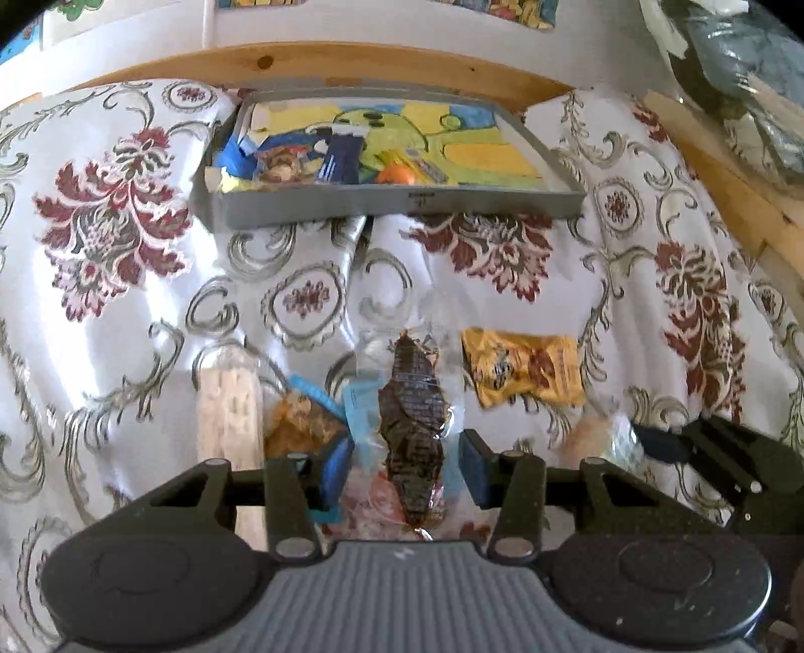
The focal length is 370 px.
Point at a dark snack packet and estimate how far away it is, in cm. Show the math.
Location: (412, 427)
Edges: (379, 432), (444, 431)
Apparent size = sqrt((444 - 379)^2 + (432 - 431)^2) = 65 px
Real size: about 2.5 cm
Distance = focal length * real size / apparent size = 370 * 2.5 / 65 = 14.2 cm
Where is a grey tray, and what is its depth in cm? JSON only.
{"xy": [402, 200], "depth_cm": 30.0}
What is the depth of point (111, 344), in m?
0.20
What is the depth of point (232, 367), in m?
0.22
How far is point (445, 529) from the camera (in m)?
0.20
